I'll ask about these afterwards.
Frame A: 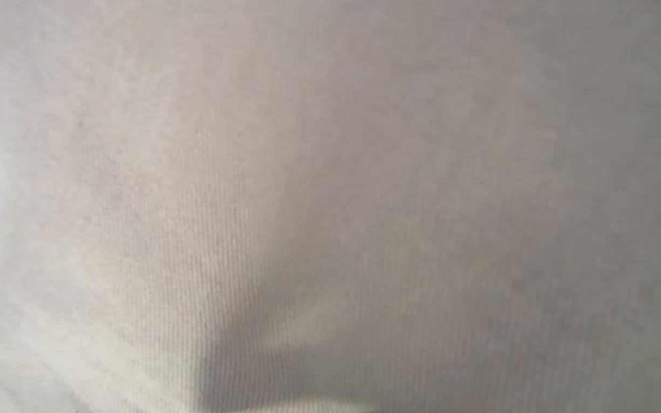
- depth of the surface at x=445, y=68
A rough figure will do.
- ~3 in
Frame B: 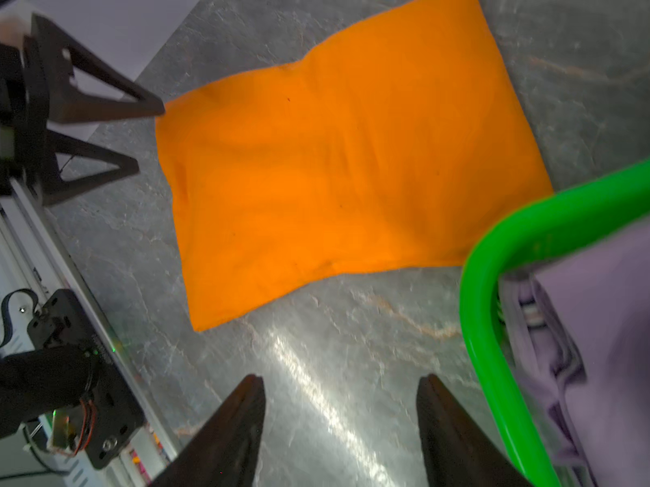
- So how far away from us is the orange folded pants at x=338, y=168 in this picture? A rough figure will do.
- ~10 in
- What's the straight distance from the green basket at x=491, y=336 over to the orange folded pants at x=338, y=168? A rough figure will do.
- ~7 in
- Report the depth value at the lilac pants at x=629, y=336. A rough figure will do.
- ~6 in
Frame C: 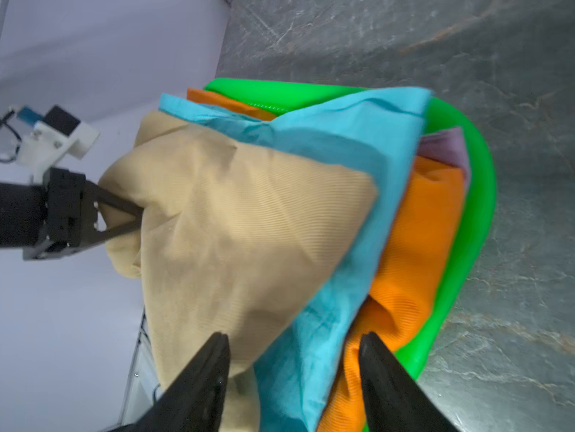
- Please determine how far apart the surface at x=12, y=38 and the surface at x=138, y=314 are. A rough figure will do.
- ~21 in
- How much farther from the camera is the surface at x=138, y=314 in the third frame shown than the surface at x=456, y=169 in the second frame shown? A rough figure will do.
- 14 in
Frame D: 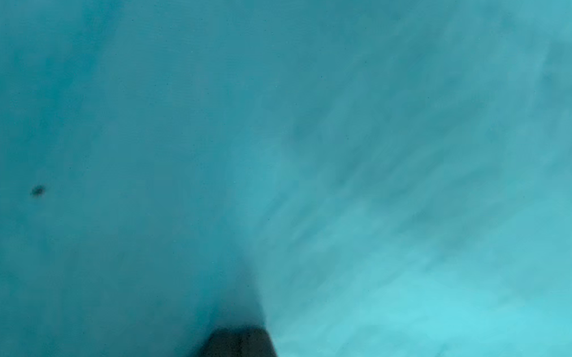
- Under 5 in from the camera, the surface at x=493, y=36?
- yes
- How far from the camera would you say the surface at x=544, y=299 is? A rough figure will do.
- ~4 in
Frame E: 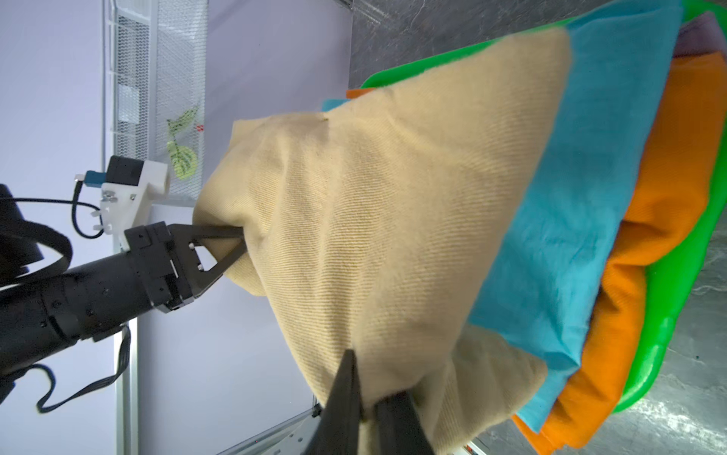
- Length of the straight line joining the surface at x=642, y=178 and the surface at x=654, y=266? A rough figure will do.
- ~2 in
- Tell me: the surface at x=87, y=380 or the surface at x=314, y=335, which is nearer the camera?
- the surface at x=314, y=335
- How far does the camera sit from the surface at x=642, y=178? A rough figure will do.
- ~6 in
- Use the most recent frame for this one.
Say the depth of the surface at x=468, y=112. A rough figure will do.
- ~3 in
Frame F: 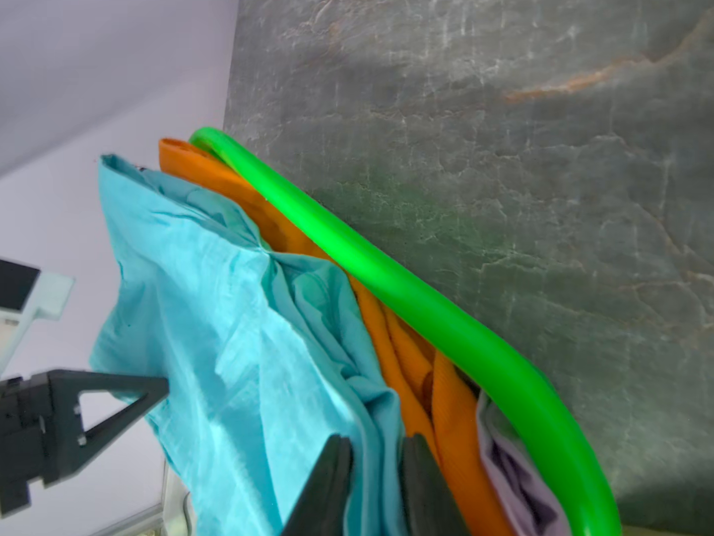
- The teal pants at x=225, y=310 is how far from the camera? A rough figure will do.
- ~9 in
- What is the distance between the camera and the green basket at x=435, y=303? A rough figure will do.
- ~5 in
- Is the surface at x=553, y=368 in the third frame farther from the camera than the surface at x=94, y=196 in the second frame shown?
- no
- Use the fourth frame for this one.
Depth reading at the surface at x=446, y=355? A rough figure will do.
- ~4 in
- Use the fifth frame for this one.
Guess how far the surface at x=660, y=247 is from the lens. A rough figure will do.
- ~6 in
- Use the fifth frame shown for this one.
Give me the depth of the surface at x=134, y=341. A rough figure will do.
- ~17 in
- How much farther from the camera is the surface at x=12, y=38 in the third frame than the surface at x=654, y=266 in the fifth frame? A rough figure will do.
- 8 in
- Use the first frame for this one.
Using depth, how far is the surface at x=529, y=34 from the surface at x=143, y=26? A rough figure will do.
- ~3 in
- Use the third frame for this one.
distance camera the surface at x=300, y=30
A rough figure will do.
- ~14 in
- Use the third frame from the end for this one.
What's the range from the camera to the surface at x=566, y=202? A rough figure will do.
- ~4 in
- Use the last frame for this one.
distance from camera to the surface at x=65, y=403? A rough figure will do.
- ~10 in
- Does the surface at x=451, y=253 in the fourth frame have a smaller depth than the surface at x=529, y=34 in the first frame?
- no
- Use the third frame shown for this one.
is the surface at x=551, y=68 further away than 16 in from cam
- no
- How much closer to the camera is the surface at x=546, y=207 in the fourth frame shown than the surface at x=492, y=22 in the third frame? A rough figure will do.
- 4 in
